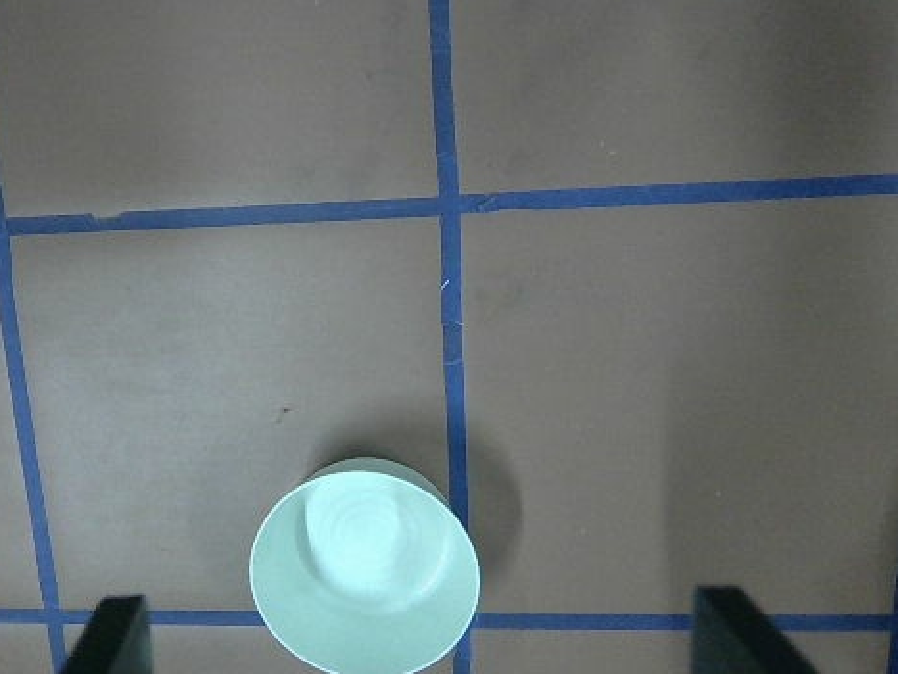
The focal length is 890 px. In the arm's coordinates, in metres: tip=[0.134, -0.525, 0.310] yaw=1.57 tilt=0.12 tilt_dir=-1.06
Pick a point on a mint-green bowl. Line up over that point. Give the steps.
Mint-green bowl: at (365, 575)
Where the gripper would land: (439, 306)
Offset right in the image ≈ -0.043 m
Offset up in the image ≈ -0.155 m
Image right, in the arm's axes = (cos(yaw), sin(yaw)) = (cos(1.57), sin(1.57)) = (0.001, 1.000)
Image up, in the arm's axes = (-sin(yaw), cos(yaw)) = (-1.000, 0.001)
Move = offset right × image right + offset up × image up = -0.043 × (0.001, 1.000) + (-0.155) × (-1.000, 0.001) = (0.155, -0.043) m
Target = tip + move = (0.134, -0.525) + (0.155, -0.043) = (0.289, -0.568) m
Length of the move = √(0.155² + (-0.043)²) = 0.161 m
Already lined up (within 0.02 m)? 0.161 ≥ 0.02, so no
